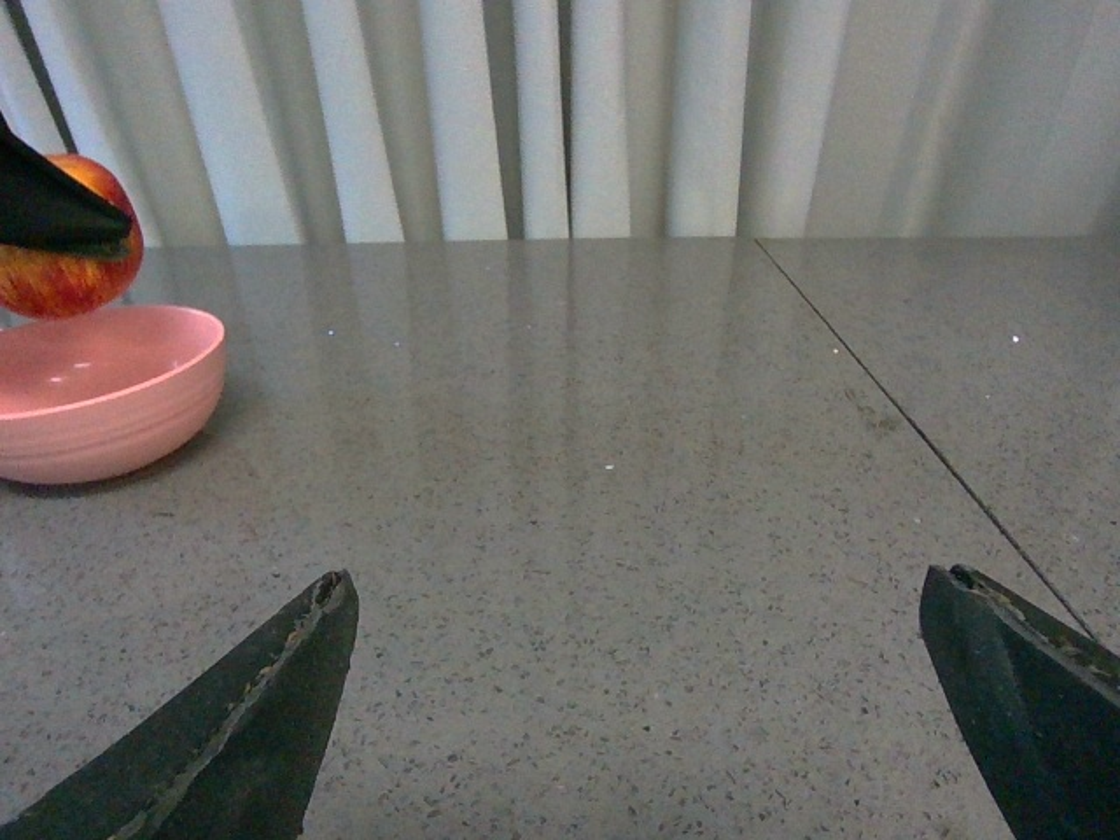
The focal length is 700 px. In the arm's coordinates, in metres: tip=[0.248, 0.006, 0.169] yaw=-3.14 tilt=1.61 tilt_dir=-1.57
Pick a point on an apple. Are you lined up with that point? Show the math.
Apple: pixel (67, 284)
Going straight down, the gripper lands: below the picture
Error right in the picture ~ -0.211 m
Error up in the picture ~ 0.196 m
Picture right, in the arm's axes = (cos(yaw), sin(yaw)) = (cos(-3.14), sin(-3.14)) = (-1.000, -0.002)
Picture up, in the arm's axes = (-sin(yaw), cos(yaw)) = (0.002, -1.000)
Move = error right * picture right + error up * picture up = -0.211 * (-1.000, -0.002) + 0.196 * (0.002, -1.000) = (0.211, -0.196) m
New position = tip + move = (0.248, 0.006) + (0.211, -0.196) = (0.459, -0.190) m
Length of the move = sqrt(0.211**2 + (-0.196)**2) = 0.288 m
Lined up (within 0.02 m)? 0.288 >= 0.02, so no
